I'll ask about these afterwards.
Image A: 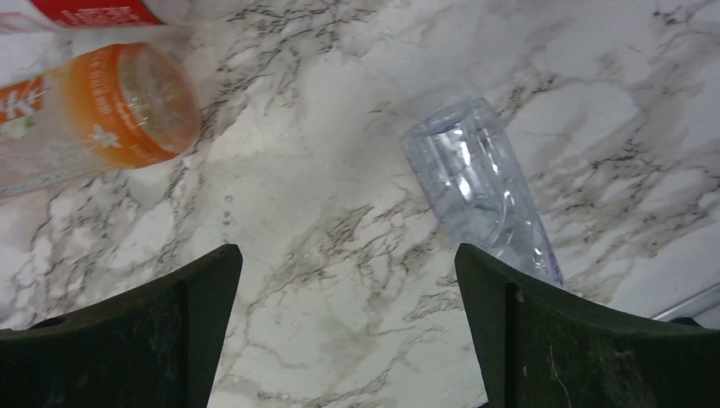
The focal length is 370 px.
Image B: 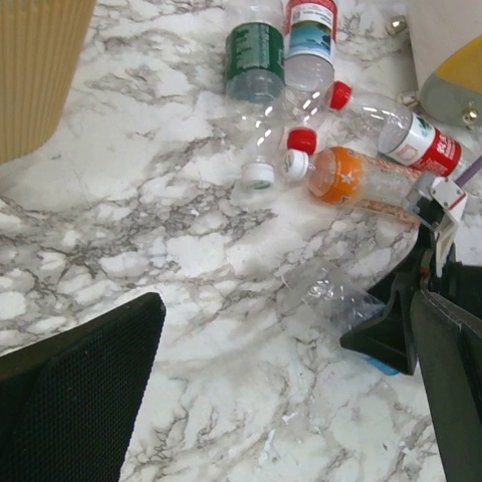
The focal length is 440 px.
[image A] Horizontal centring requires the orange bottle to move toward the right.
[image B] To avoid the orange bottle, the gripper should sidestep left.
